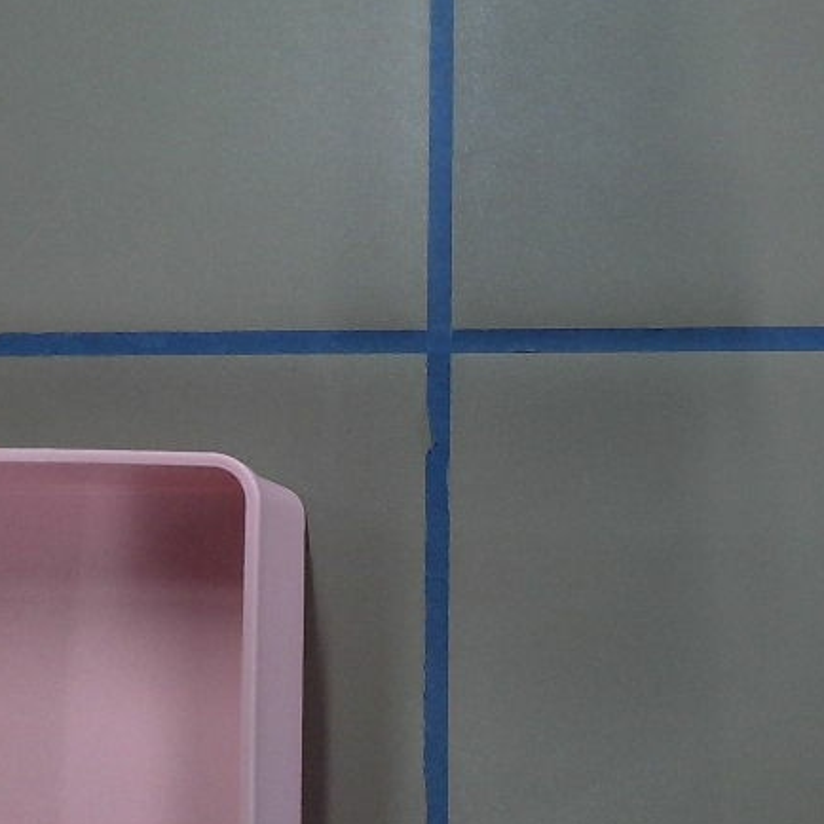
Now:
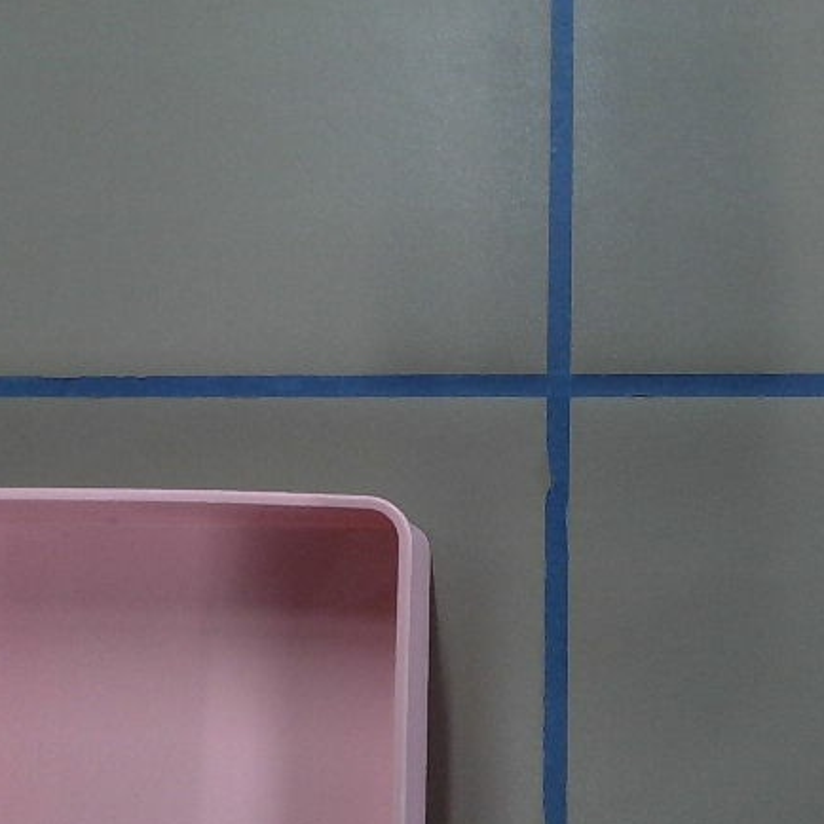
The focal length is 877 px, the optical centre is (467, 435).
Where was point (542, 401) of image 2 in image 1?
[421, 357]
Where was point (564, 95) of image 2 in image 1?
[445, 36]
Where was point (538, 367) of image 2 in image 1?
[417, 322]
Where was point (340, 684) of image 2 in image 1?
[210, 657]
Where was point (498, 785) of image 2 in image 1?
[376, 758]
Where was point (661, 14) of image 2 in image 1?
out of view
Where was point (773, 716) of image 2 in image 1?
[659, 680]
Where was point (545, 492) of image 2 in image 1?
[425, 453]
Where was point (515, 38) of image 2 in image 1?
out of view
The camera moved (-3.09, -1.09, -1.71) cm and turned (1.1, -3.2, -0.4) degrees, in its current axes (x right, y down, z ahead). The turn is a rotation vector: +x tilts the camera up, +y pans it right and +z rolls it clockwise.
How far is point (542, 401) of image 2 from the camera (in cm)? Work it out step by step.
In image 1: (421, 357)
Lens distortion: small
Without the rotation = (421, 357) rotated by (-1.1, 3.2, 0.4) degrees = (471, 374)
Disparity in x = 471 − 542 = -71 px
Pixels from centre = 471 − 467 = 4 px
Depth = (focal length × move right − pixels from centre × move ahead) ÷ disparity = (877 × (-3.09) − 4 × (-1.71)) ÷ (-71) = (-2709.93 − (-6.84)) ÷ (-71) = -2703.09 ÷ (-71) = 38.1 cm
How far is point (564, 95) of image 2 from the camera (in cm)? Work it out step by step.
In image 1: (445, 36)
Lens distortion: small
Without the rotation = (445, 36) rotated by (-1.1, 3.2, 0.4) degrees = (497, 56)
Disparity in x = 497 − 564 = -67 px
Pixels from centre = 497 − 467 = 30 px
Depth = (focal length × move right − pixels from centre × move ahead) ÷ disparity = (877 × (-3.09) − 30 × (-1.71)) ÷ (-67) = (-2709.93 − (-51.3)) ÷ (-67) = -2658.63 ÷ (-67) = 39.7 cm
